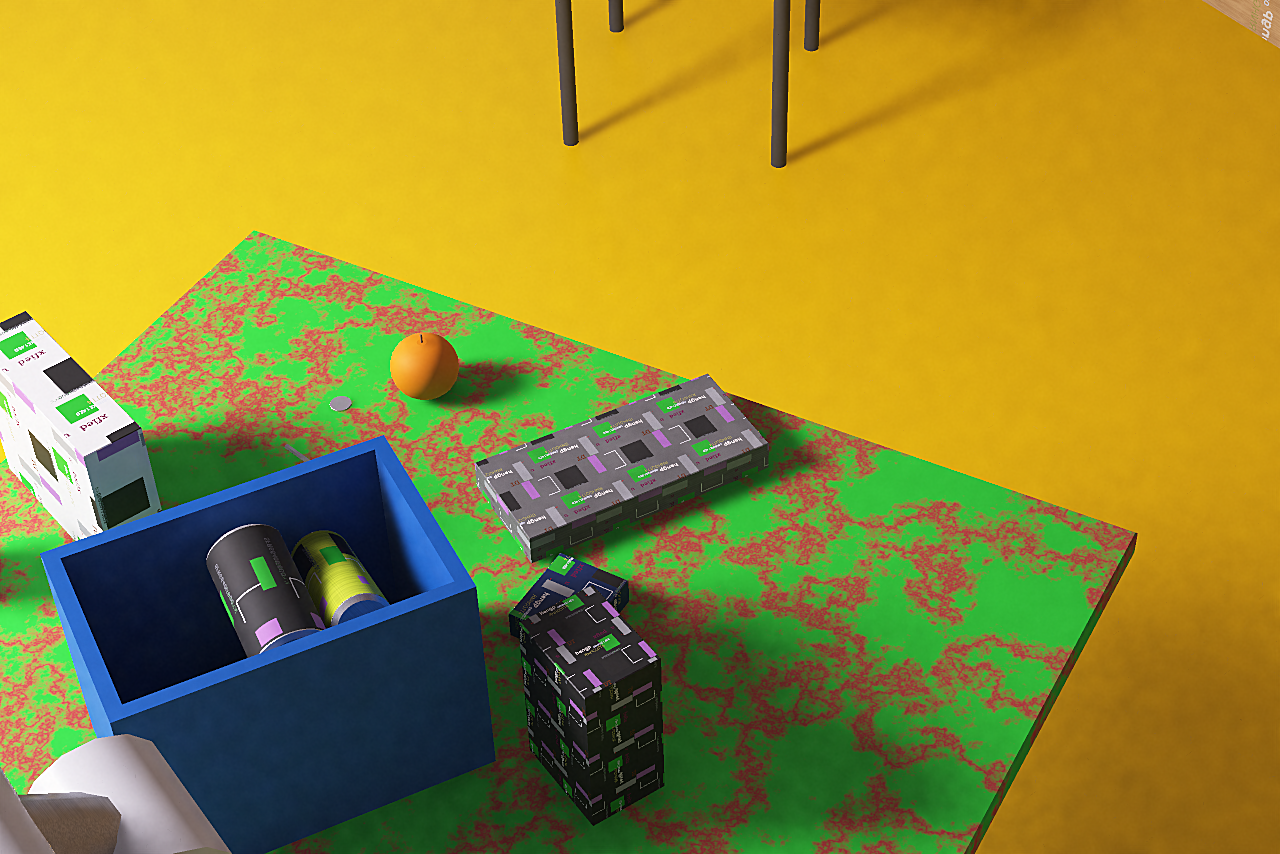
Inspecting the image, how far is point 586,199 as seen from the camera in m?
3.824

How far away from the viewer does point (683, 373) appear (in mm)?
3479

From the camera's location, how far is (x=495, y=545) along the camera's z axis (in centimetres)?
207.5

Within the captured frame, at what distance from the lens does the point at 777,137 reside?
383.3cm

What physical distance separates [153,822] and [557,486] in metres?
0.776

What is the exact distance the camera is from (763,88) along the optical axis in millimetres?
4062

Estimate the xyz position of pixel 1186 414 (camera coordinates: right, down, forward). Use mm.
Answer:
(845, -19, 3379)

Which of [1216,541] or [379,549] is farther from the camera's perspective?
[1216,541]

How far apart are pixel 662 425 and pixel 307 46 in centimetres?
228.7

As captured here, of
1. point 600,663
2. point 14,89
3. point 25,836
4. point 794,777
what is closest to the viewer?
point 25,836

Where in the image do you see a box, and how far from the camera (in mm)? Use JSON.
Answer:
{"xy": [69, 436], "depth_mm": 1946}

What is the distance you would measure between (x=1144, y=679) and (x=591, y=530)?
47.45 inches

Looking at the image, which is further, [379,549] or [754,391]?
[754,391]

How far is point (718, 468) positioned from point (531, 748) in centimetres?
36.5

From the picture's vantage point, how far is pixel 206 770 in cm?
172.3

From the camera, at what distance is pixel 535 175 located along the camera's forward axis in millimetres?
3880

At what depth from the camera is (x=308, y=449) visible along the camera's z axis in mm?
2179

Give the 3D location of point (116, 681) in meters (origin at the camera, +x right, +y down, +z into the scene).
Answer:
(-0.452, 0.220, 1.884)
